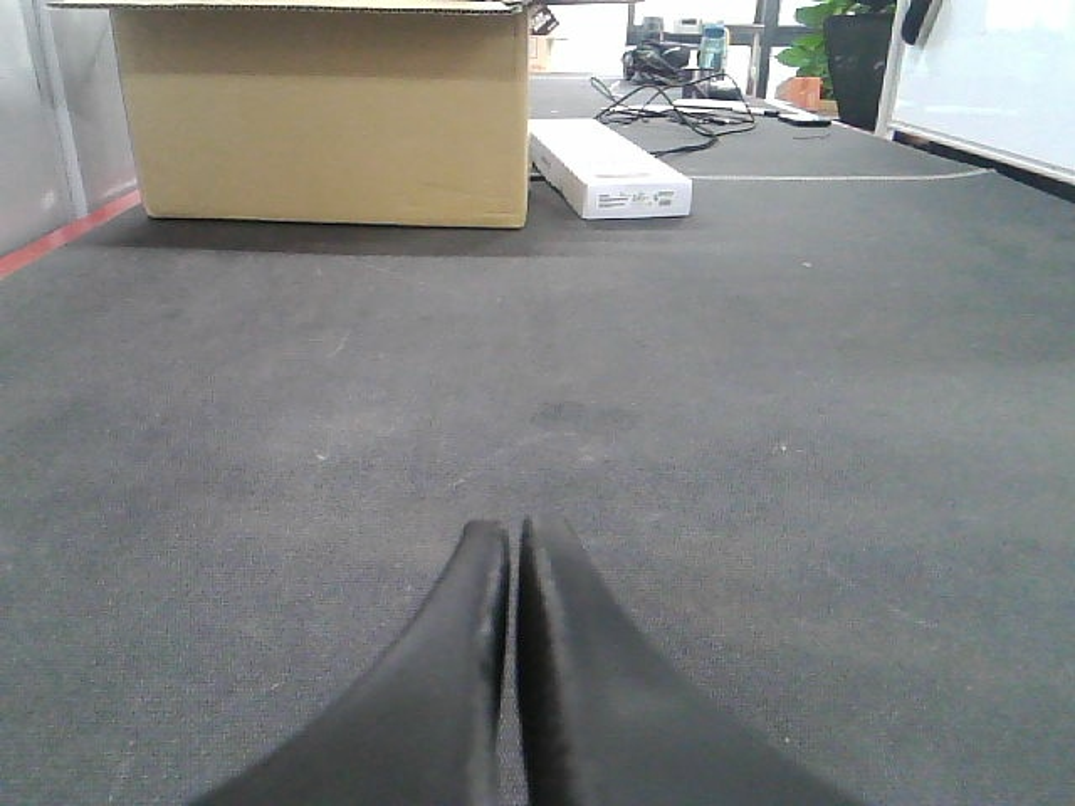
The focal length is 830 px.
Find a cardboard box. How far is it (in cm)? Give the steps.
Pixel: (328, 116)
Opposite edges: (126, 115), (528, 115)
Size in pixels = 528 − 126 = 402 px
Physical size ≈ 45.1 cm
Depth = focal length × physical size ÷ size in pixels = 830 × 45.1 ÷ 402 = 93.1 cm
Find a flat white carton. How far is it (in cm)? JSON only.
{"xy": [608, 167], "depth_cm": 112.5}
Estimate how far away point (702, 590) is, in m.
0.385
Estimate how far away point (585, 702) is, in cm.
7.3
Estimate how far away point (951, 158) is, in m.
1.540
